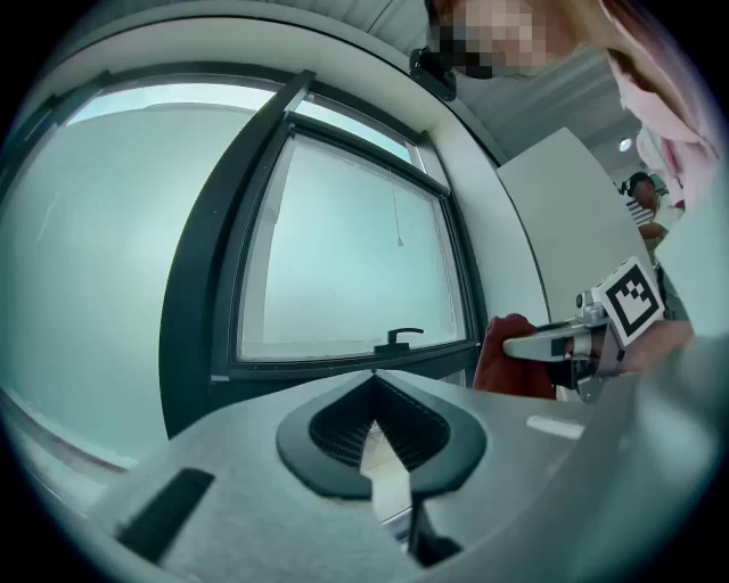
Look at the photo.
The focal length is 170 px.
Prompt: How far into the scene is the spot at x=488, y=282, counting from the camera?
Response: 26.7 in

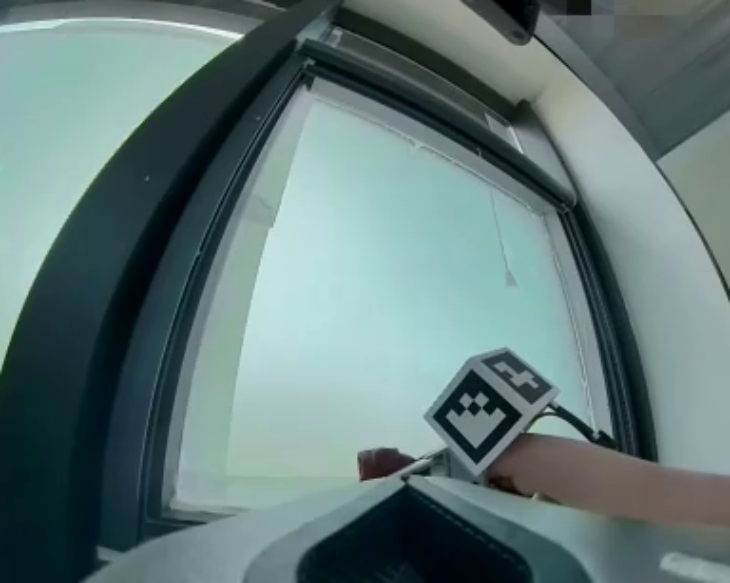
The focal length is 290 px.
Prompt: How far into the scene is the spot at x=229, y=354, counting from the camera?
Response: 11.7 in

